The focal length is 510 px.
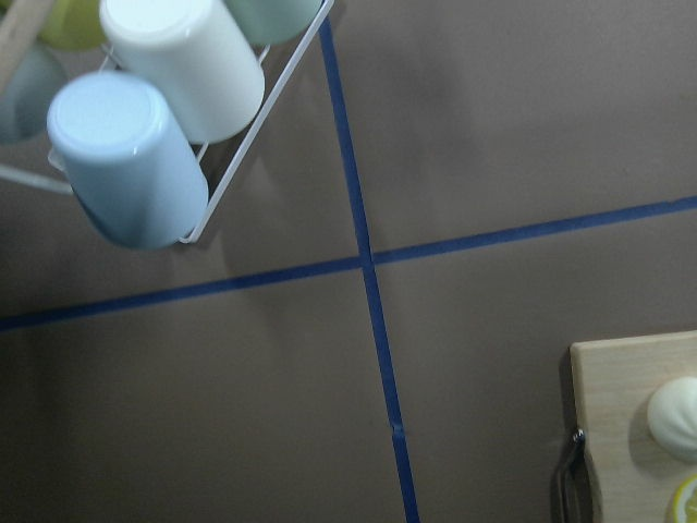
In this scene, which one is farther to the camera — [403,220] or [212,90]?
[403,220]

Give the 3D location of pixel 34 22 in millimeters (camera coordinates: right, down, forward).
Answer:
(-149, -114, 238)

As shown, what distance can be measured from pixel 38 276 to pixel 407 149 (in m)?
0.321

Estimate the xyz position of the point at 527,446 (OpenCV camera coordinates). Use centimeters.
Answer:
(14.0, 14.3, 39.5)

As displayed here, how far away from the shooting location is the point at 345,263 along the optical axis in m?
0.404

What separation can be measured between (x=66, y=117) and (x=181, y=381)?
0.771ft

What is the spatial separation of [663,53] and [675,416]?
27.2 cm

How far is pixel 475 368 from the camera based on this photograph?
397 millimetres

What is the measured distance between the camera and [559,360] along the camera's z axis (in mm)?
394

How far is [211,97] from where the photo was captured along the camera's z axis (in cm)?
28.8

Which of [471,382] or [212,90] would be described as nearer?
[212,90]

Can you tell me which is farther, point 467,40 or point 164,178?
point 467,40

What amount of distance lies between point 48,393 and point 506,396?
37.3cm

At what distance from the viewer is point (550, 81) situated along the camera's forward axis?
394 millimetres

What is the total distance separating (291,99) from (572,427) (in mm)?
340

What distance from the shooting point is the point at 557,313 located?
39.4 centimetres

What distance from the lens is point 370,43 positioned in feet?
1.323

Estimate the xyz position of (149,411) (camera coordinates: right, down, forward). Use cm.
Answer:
(-16.2, 12.1, 41.3)

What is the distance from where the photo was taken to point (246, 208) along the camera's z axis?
1.342ft

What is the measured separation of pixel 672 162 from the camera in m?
0.389

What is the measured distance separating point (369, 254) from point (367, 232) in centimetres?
1.7
